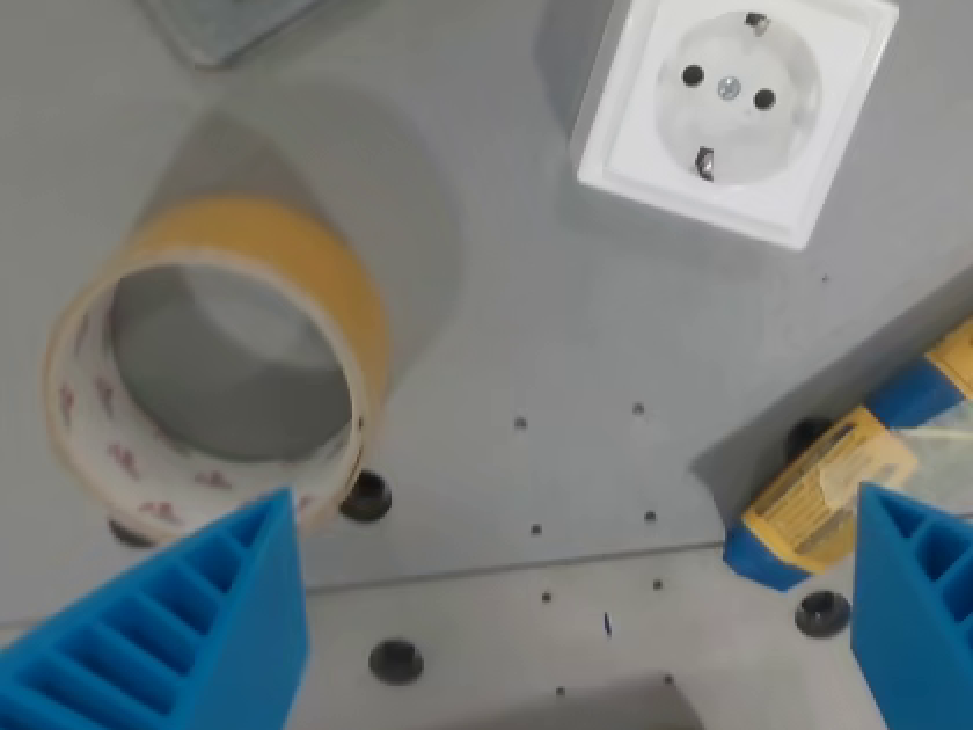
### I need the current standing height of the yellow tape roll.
around 5.3 cm

